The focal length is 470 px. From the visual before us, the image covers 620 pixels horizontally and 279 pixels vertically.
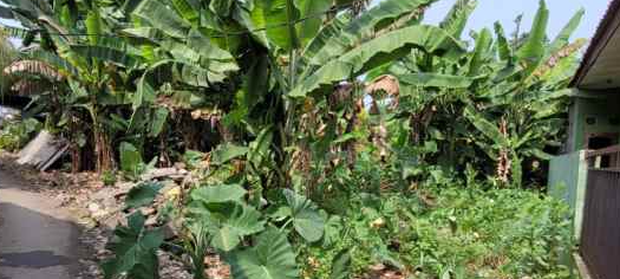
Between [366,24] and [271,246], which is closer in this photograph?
[271,246]

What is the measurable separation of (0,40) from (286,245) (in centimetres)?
1043

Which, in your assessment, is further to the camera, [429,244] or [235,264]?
[429,244]

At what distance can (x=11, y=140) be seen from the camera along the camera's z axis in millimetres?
14784

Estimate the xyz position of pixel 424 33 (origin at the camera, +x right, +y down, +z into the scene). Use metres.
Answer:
(1.04, -0.96, 4.30)

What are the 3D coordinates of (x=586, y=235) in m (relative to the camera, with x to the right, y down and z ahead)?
(2.58, 0.90, 4.37)

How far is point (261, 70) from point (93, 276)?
9.07ft

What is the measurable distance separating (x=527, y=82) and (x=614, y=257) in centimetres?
729

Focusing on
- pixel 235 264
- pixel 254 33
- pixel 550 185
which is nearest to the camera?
pixel 235 264

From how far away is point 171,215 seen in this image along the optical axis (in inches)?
244

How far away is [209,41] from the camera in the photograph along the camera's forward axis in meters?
4.54

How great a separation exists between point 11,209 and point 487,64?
343 inches

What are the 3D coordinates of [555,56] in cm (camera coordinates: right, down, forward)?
(561, -190, 1083)

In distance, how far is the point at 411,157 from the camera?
316 inches

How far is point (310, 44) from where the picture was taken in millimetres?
4702

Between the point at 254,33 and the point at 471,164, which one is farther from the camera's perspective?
the point at 471,164

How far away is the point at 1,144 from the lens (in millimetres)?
15018

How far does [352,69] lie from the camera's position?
4185 mm

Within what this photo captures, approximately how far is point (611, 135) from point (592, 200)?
5.63 m

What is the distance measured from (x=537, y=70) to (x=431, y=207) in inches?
188

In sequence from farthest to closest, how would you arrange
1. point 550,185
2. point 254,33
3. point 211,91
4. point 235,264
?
point 550,185 > point 211,91 > point 254,33 > point 235,264

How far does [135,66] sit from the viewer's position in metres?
7.03

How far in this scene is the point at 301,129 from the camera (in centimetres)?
503
